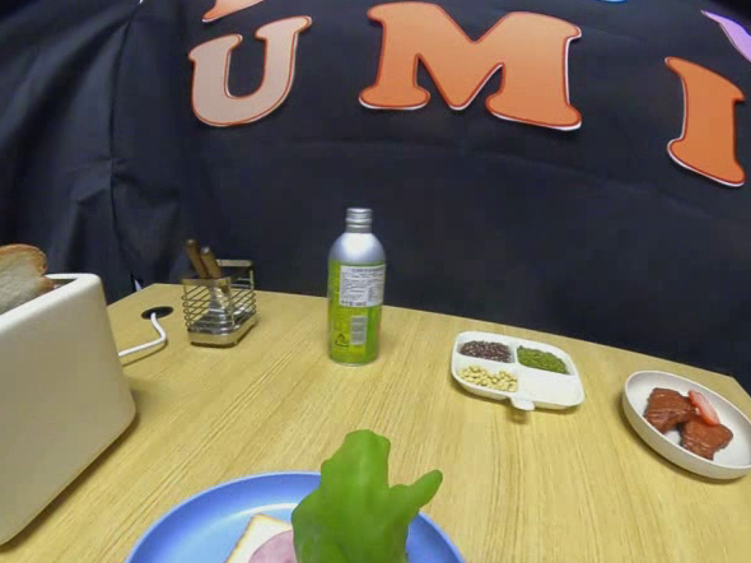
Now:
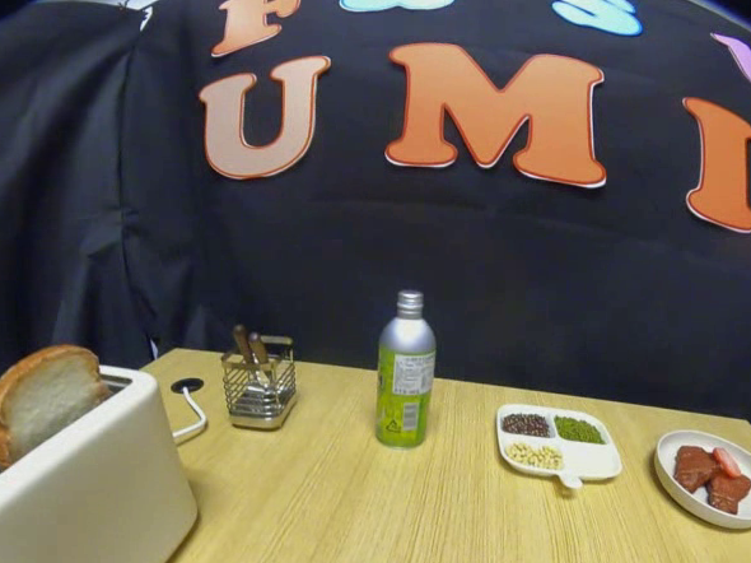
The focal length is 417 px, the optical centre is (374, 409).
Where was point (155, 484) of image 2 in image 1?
[89, 377]
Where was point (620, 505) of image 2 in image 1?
[578, 435]
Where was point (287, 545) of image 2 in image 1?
[214, 447]
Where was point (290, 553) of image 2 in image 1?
[216, 454]
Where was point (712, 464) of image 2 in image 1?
[686, 407]
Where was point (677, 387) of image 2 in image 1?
[658, 336]
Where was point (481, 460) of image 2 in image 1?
[432, 380]
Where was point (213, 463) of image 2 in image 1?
[163, 374]
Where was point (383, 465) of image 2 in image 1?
[328, 379]
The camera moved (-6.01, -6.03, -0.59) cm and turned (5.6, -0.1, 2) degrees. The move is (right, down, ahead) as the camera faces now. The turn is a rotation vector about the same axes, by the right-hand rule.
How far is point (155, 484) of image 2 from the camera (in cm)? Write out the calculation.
Same point in image 1: (89, 377)
Lens distortion: too large to triangulate
Depth by eye ≈ 27.6 cm
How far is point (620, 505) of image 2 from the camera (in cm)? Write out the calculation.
Same point in image 1: (578, 435)
Lens distortion: too large to triangulate
Depth by eye ≈ 39.1 cm
